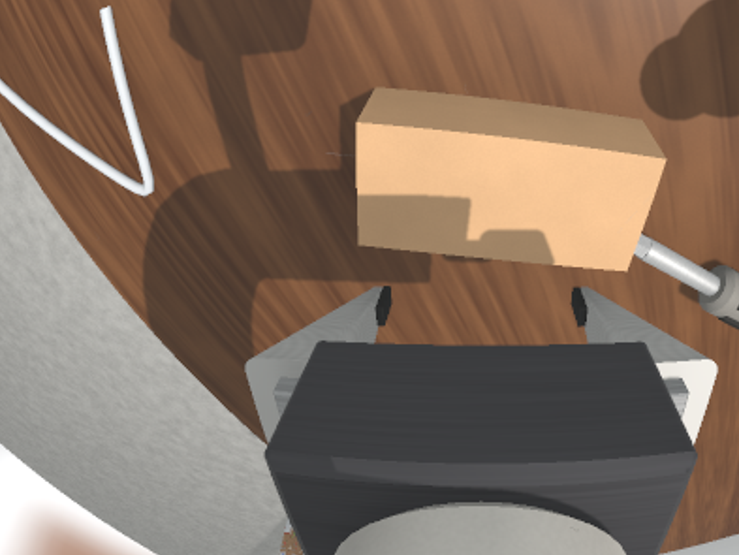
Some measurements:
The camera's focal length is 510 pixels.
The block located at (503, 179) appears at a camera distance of 5.8 inches.
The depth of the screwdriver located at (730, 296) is 6.7 inches.
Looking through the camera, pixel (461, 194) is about 6.1 inches away.
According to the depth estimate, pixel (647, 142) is 5.5 inches from the camera.
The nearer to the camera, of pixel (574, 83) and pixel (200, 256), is pixel (574, 83).
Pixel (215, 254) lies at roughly 9.3 inches from the camera.
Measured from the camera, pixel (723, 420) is 10.3 inches away.
